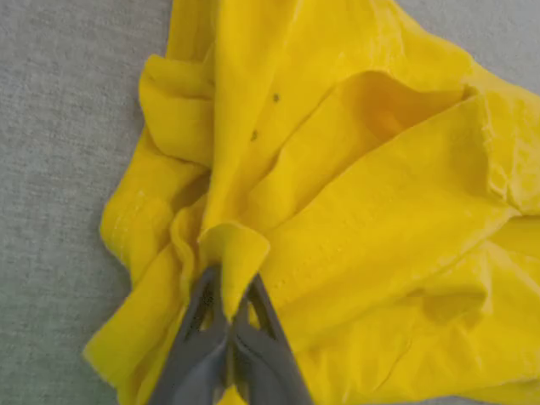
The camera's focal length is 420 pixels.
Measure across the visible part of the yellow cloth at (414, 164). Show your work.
Physical size ≈ 16.3 cm
Endpoints: (414, 22), (414, 400)
Size in pixels = 400 - 22 = 378 px
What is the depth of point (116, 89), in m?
0.146
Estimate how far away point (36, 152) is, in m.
0.132
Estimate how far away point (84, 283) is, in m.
0.132
